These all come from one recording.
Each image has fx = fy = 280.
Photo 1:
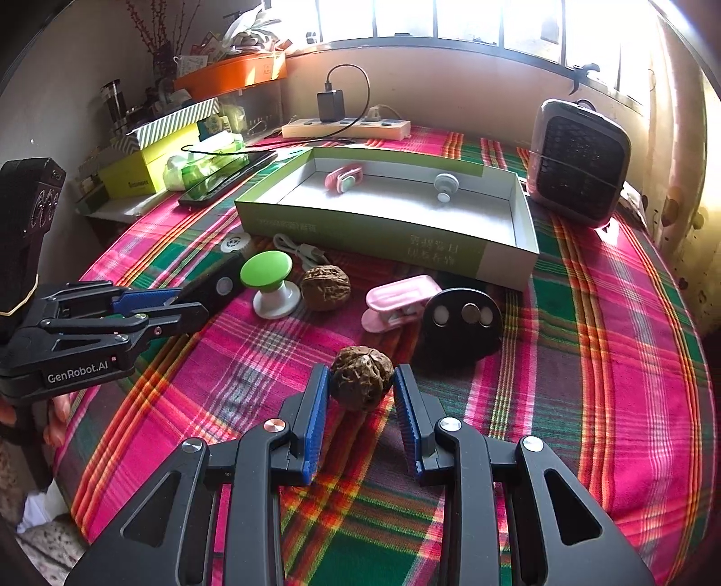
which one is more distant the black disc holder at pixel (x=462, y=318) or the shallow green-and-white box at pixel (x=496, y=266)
shallow green-and-white box
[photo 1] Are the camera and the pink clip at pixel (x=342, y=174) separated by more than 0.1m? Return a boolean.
True
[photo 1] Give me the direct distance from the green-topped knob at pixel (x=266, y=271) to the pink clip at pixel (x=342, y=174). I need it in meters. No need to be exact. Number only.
0.18
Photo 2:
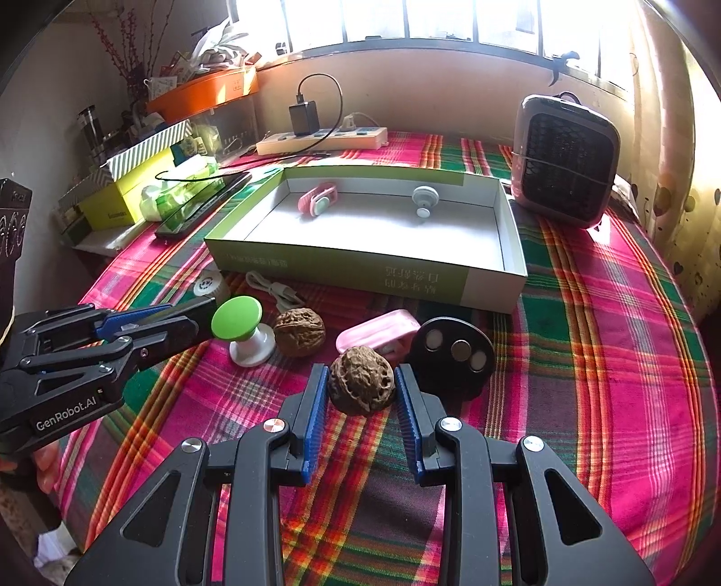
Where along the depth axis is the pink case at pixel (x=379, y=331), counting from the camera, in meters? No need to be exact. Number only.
0.14
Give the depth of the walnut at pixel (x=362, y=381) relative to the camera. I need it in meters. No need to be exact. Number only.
0.10
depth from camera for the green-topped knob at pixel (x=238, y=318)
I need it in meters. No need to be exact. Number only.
0.15
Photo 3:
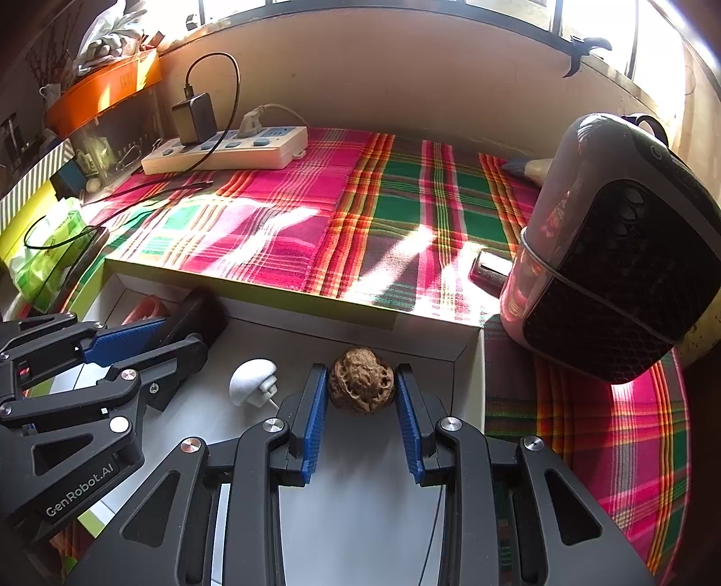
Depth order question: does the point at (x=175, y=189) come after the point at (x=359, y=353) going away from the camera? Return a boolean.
True
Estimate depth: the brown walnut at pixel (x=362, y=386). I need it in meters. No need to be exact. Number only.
0.10
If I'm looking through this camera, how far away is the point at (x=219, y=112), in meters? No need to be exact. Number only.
0.37
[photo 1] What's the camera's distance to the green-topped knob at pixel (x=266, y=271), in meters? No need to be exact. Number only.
0.16
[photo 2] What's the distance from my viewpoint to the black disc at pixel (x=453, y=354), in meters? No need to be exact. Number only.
0.13
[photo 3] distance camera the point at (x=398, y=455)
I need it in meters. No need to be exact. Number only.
0.11
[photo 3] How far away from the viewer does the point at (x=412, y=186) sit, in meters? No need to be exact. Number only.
0.24
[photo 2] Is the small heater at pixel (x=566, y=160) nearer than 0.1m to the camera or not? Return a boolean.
False
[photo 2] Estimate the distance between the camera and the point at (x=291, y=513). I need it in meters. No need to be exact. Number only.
0.10
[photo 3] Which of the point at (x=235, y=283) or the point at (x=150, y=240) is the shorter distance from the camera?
point at (x=235, y=283)
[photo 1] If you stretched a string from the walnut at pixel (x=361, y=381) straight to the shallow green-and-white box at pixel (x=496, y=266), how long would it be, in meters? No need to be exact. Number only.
0.12
